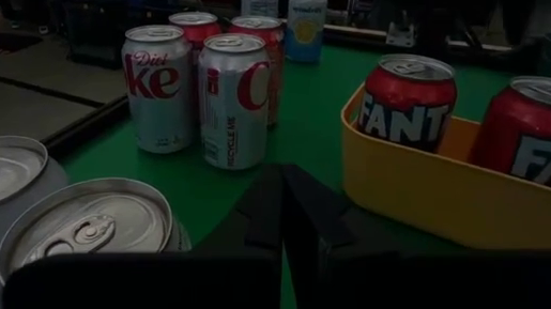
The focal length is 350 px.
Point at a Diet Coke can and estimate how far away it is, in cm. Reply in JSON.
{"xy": [232, 59], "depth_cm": 29.0}
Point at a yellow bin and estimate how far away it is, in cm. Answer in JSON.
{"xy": [477, 206], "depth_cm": 23.5}
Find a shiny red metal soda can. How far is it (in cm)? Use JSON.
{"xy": [259, 26], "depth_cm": 36.3}
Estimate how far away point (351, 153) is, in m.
0.275
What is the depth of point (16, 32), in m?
3.754
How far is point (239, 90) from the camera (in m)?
0.297
